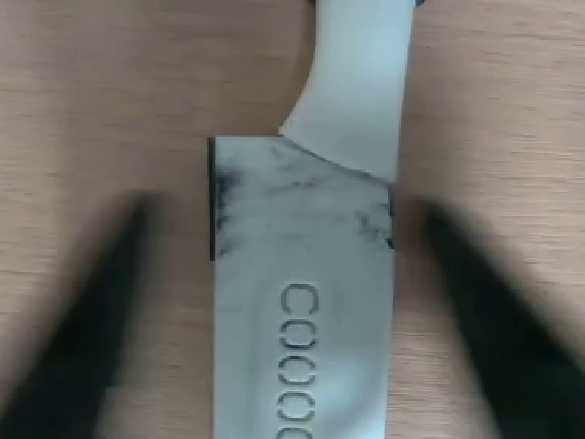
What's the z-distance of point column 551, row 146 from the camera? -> Approximately 160mm.
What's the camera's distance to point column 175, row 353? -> Approximately 149mm.
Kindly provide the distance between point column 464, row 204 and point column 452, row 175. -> Approximately 10mm.
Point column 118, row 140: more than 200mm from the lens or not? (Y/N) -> N.
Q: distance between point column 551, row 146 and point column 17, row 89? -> Approximately 163mm.
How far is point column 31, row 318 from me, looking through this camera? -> Approximately 143mm.
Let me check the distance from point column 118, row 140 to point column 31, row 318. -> Approximately 60mm.
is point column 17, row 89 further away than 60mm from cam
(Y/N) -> Y.
